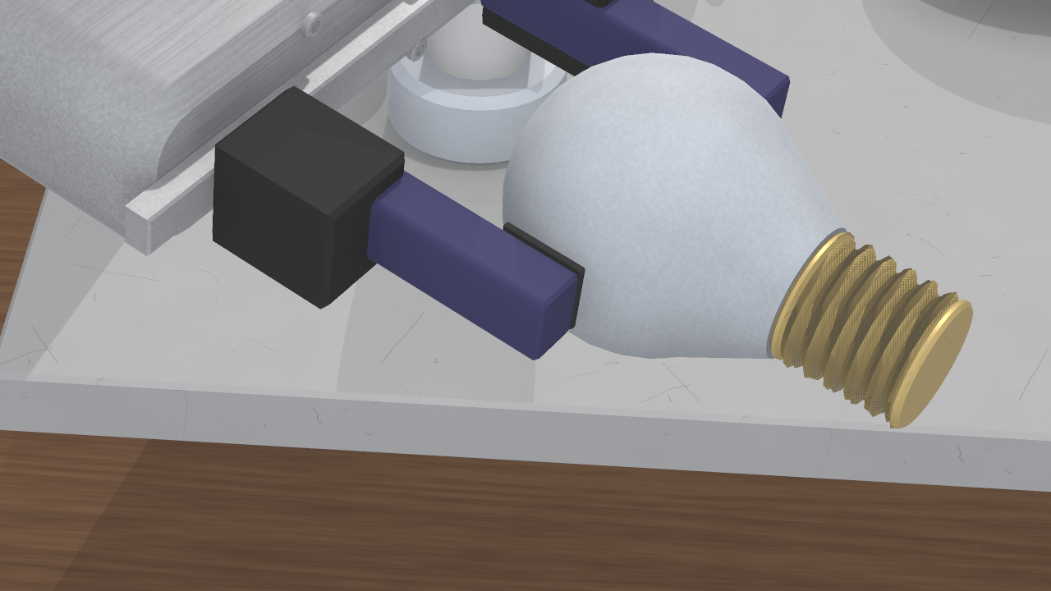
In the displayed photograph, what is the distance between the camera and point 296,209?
0.45 meters

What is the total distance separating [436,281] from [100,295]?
0.60 m

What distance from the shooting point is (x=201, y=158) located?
0.46 m

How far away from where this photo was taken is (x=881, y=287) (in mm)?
447

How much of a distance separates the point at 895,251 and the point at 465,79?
0.622 feet

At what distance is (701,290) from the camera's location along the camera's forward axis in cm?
44.7

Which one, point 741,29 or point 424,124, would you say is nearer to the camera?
point 424,124

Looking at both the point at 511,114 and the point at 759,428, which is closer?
the point at 759,428

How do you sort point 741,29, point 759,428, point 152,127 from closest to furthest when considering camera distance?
1. point 152,127
2. point 759,428
3. point 741,29

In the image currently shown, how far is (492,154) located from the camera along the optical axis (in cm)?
109.6

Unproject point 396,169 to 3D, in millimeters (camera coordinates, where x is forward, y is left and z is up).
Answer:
(454, 22, 22)

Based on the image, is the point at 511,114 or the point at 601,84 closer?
the point at 601,84

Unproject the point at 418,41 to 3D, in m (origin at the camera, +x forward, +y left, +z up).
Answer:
(0.498, 0.020, 0.048)

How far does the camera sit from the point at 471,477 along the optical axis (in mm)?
2118

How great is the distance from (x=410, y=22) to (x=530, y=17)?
2.6 centimetres

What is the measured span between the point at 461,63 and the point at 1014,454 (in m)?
0.28

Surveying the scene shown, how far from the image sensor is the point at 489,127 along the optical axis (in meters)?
1.09

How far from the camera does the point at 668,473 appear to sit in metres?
2.13

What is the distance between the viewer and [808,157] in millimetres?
1116

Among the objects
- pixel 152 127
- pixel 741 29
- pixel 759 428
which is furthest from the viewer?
pixel 741 29

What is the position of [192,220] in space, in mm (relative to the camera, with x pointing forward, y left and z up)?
(460, 58, 13)

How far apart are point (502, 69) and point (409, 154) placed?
5.5cm

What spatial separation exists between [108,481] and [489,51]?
3.591ft
